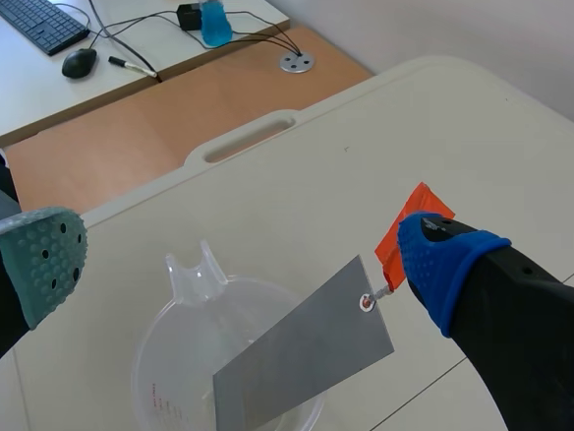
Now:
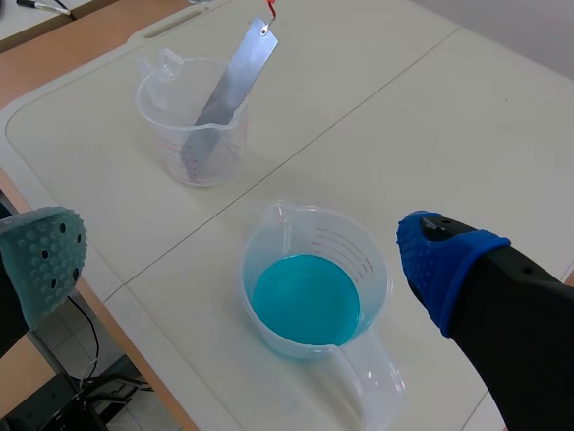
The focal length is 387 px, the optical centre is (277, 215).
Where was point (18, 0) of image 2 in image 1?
[110, 59]
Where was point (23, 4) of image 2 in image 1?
[114, 63]
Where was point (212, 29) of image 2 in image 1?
[297, 155]
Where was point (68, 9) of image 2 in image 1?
[155, 71]
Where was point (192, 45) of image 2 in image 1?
[265, 180]
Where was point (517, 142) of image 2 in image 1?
out of view
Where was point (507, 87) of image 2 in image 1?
out of view
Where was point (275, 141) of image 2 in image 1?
[361, 378]
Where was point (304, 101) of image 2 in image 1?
[413, 306]
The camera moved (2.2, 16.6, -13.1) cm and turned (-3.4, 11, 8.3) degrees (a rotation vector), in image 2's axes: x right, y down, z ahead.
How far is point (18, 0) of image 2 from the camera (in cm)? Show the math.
Same point in image 1: (110, 59)
Lens distortion: too large to triangulate
Depth ≈ 87.5 cm
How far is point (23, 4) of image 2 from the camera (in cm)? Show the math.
Same point in image 1: (114, 63)
Lens distortion: too large to triangulate
Depth ≈ 87.2 cm
